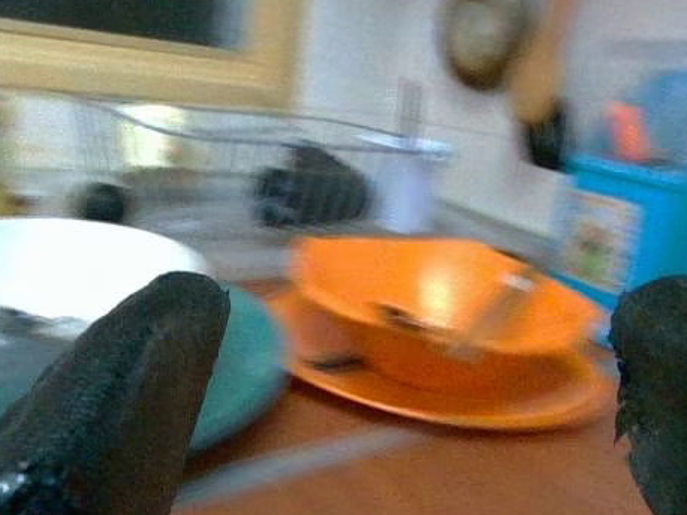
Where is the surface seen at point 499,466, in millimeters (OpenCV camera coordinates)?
(76, 103, 295)

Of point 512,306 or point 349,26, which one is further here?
point 349,26

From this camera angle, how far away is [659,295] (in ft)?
0.286

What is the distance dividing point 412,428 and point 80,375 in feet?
0.886

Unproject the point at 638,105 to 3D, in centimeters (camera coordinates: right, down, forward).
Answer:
(26.7, -13.8, 52.7)

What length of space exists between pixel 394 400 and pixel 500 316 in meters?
0.073

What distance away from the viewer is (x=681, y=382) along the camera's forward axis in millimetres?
77

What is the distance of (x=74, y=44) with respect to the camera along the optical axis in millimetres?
728

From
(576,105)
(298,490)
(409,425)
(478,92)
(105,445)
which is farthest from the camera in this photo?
(478,92)

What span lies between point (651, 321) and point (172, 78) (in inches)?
29.77

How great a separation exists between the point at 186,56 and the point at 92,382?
31.89 inches

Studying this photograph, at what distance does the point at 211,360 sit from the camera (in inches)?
3.80

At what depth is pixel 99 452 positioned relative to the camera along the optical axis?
6.2 centimetres

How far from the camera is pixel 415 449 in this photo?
301 millimetres

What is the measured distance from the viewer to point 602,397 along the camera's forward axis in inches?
13.33

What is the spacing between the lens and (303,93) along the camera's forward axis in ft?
2.805

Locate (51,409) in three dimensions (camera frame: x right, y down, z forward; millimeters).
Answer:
(-29, 15, 63)

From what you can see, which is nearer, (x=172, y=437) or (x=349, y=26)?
(x=172, y=437)

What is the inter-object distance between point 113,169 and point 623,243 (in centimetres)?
50.1

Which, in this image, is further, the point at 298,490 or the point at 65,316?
the point at 65,316

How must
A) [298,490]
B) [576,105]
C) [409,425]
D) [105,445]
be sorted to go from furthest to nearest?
[576,105] > [409,425] > [298,490] > [105,445]

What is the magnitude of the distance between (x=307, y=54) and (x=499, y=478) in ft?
2.267

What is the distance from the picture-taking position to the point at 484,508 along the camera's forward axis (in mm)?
267
